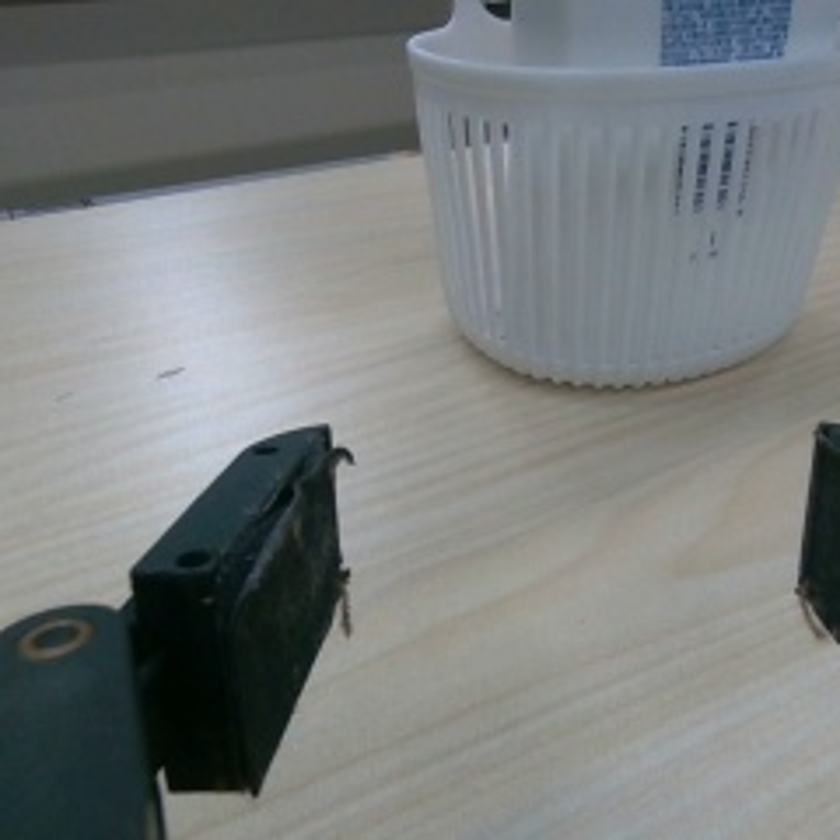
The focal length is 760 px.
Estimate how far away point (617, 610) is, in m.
0.18
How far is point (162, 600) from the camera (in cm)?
6.7
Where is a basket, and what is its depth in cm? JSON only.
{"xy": [645, 229], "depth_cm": 21.0}
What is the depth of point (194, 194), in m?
0.42
